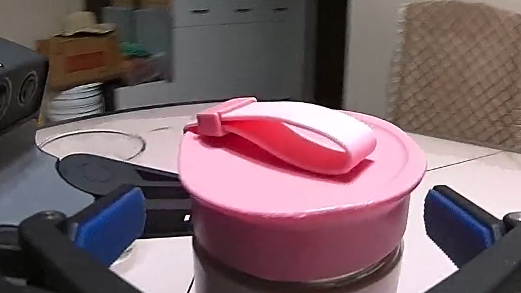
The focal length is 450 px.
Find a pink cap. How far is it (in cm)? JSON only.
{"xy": [299, 190], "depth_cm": 13.2}
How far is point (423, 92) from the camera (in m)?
1.240
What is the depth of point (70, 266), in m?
0.072
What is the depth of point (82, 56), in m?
1.991
